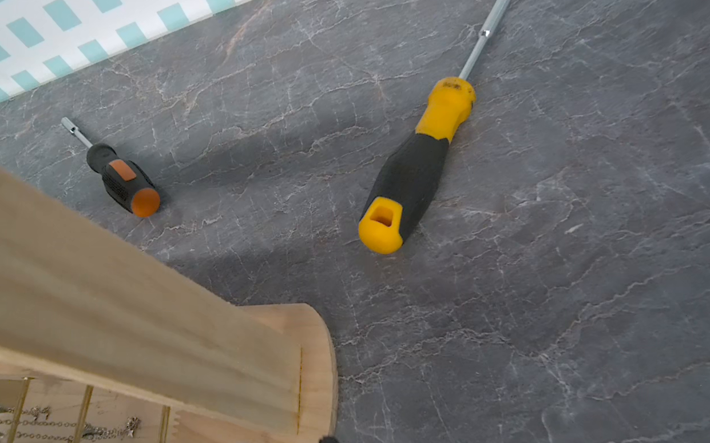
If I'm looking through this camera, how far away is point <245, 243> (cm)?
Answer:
26.2
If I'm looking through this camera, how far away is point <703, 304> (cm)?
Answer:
19.8
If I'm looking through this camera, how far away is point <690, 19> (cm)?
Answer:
27.3
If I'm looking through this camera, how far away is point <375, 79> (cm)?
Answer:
30.8
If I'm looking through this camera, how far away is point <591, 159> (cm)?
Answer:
24.2
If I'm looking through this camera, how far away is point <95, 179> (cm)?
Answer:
32.9
